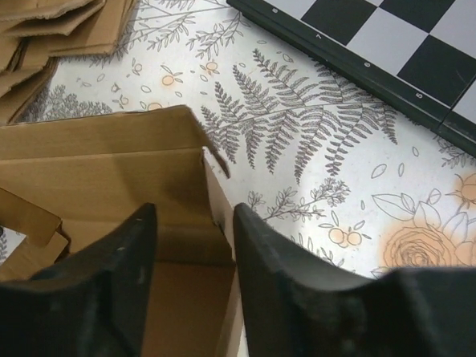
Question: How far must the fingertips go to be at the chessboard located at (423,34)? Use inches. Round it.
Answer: Around 7 in

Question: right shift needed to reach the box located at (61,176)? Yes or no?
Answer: No

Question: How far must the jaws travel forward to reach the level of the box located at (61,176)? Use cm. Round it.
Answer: Around 2 cm

